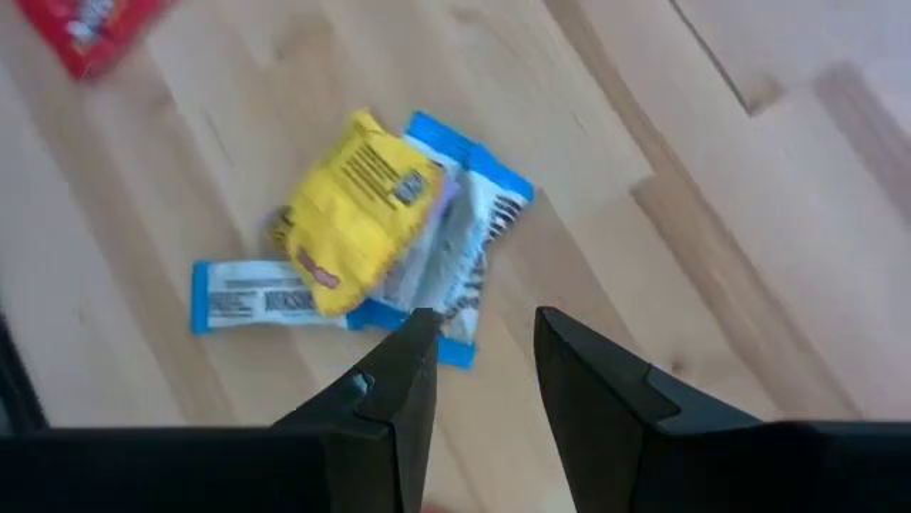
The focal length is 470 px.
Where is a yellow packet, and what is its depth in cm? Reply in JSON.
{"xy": [352, 218], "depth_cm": 18.2}
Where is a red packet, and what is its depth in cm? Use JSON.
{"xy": [90, 29], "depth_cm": 23.8}
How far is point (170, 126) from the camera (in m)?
0.234
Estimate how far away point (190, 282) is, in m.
0.227
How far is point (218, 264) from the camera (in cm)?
21.1
